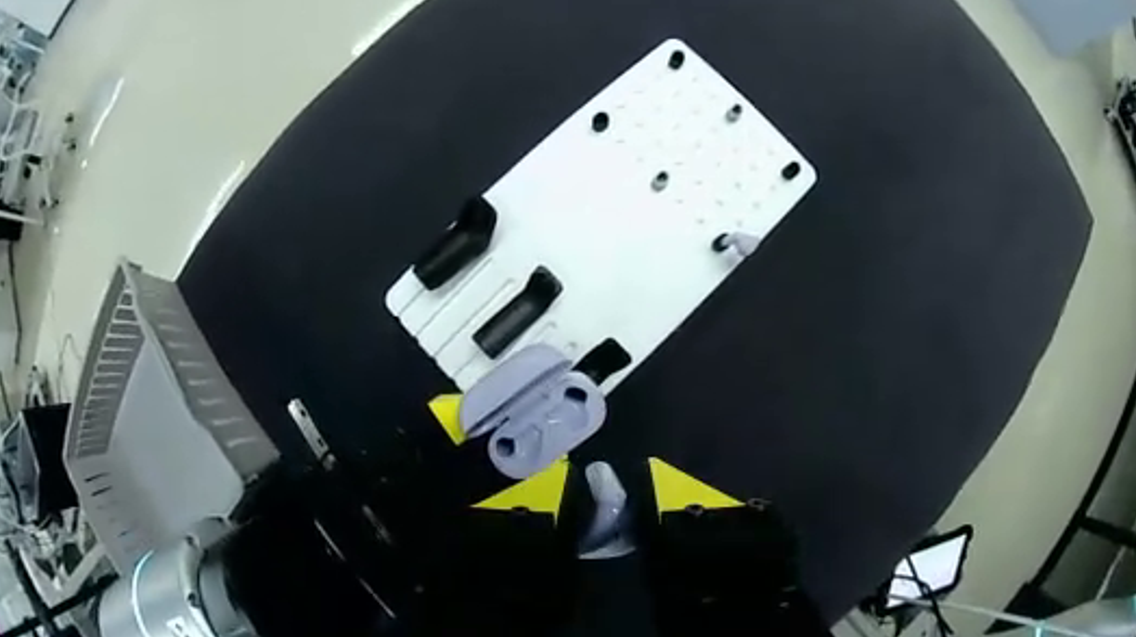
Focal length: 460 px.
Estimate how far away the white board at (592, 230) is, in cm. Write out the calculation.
Physical size ≈ 15.7 cm
Edges: (525, 159), (679, 323)
Size in the image = sqrt((679 - 525)^2 + (323 - 159)^2) = 225 px
Distance from the camera = focal length * physical size / size in the image = 460 * 15.7 / 225 = 32.1 cm
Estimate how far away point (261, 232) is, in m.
0.29
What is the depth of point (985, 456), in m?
0.33
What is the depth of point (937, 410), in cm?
32.2
